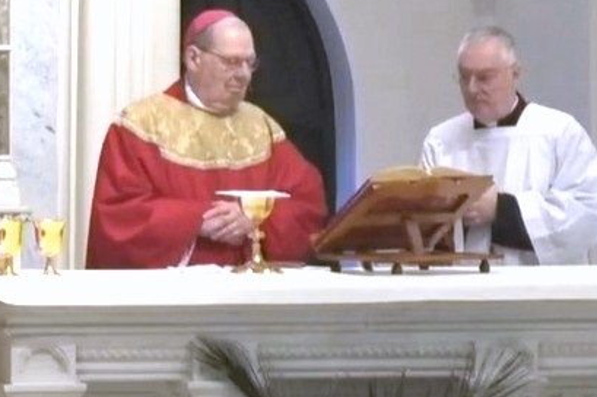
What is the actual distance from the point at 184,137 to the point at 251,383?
11.5ft

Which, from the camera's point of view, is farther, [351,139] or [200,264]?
[351,139]

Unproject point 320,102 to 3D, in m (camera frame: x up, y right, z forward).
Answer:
(0.54, 0.12, 29.19)

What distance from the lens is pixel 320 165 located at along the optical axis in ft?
95.9

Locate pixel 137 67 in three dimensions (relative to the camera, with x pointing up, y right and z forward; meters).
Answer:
(0.57, -0.70, 22.44)

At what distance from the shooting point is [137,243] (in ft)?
53.9

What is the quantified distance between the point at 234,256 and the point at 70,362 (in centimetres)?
321

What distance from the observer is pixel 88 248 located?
664 inches

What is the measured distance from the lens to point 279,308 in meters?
13.6

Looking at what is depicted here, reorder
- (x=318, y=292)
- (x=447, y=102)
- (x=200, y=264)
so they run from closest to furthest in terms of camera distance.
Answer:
(x=318, y=292) → (x=200, y=264) → (x=447, y=102)

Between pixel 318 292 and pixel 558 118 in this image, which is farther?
pixel 558 118

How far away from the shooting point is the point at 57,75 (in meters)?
22.8

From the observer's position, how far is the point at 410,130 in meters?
28.5

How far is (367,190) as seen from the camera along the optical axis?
14183 millimetres

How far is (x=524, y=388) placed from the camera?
13.8 metres

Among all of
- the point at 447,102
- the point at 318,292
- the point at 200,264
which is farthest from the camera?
the point at 447,102

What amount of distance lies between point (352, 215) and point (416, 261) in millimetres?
282

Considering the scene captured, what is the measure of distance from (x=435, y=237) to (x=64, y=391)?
1.78 metres

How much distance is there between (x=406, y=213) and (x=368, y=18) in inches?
558

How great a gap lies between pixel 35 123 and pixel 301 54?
3.88m

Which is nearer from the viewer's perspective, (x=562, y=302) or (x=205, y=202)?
(x=562, y=302)

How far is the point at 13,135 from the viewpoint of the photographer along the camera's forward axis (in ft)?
83.8

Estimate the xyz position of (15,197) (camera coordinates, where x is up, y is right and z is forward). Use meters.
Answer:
(0.00, -1.40, 25.39)
